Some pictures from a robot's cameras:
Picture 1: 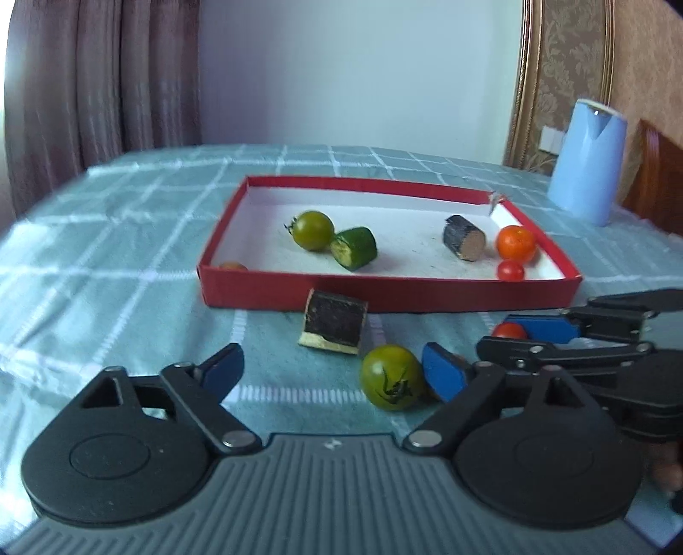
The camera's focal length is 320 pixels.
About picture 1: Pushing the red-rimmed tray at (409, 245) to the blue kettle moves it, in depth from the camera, farther
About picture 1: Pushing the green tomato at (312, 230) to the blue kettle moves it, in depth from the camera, farther
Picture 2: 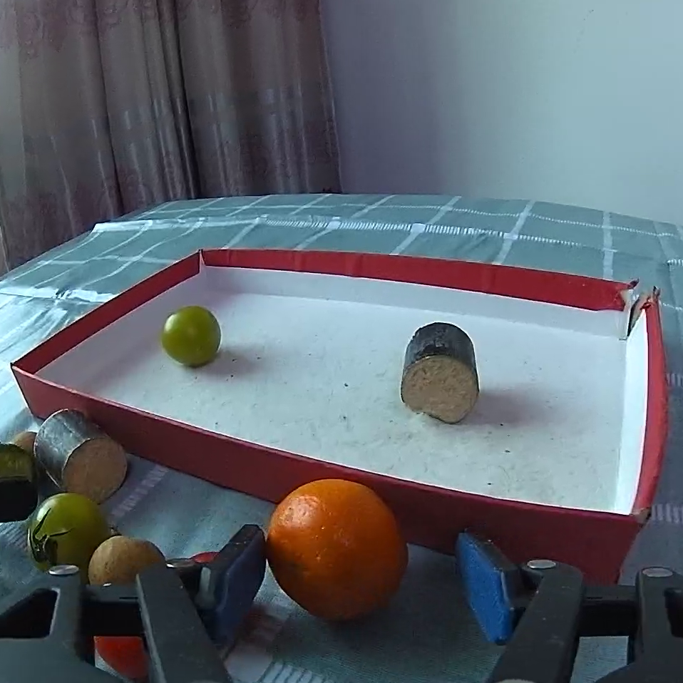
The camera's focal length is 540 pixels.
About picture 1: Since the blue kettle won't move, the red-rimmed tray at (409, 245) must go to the right in the image to meet it.
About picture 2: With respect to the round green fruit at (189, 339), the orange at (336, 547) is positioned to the right in the frame.
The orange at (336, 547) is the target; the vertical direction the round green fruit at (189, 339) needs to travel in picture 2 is down.
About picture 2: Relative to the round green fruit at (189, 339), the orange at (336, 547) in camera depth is closer.
